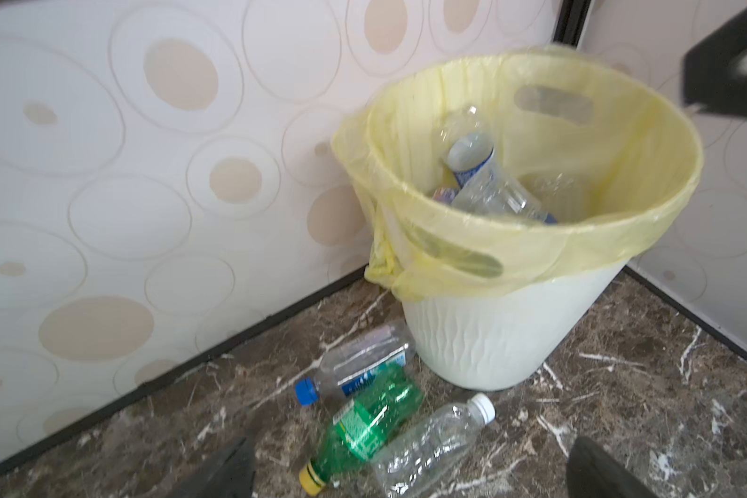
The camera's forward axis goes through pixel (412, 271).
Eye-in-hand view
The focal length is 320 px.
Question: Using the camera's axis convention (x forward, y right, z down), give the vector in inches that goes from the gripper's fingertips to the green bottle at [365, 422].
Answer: (10.2, -2.0, 4.1)

